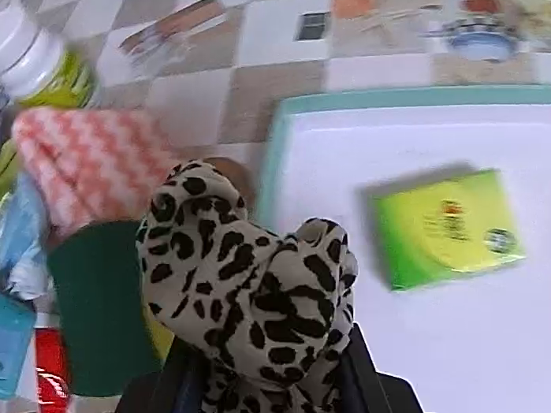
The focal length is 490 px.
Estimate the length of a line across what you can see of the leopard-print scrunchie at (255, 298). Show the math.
Actual size ≈ 4.6 cm
Opposite edges: (148, 307), (352, 321)
Size in the image = √((352 − 148)² + (321 − 307)²) = 204 px
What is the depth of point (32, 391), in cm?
28.7
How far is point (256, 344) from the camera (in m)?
0.090
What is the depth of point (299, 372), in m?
0.090
